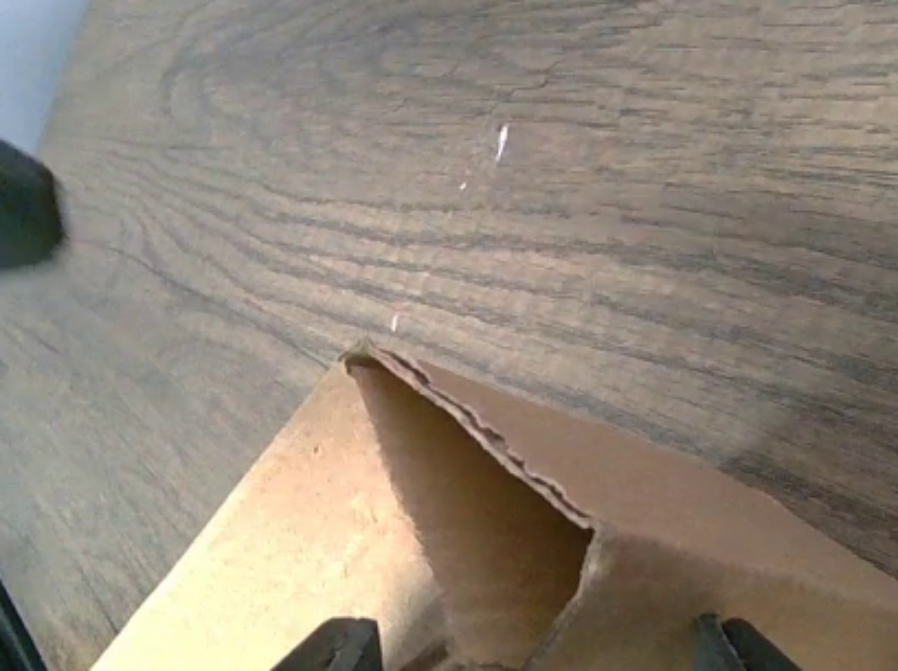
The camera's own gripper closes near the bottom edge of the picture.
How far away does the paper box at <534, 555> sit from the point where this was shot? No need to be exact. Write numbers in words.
One hundred five millimetres.

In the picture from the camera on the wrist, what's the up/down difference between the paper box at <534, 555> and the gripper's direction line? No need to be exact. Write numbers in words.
Up five millimetres.

